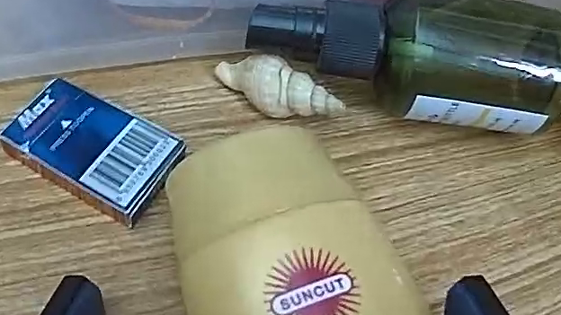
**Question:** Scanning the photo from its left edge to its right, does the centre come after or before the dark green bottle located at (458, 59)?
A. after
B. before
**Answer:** B

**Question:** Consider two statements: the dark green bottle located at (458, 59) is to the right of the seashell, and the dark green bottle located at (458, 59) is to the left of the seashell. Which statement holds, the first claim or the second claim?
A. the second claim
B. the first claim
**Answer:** B

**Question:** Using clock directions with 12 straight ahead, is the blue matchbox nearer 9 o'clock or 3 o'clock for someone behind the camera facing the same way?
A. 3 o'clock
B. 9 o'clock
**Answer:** B

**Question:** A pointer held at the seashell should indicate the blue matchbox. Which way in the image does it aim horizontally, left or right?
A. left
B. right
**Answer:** A

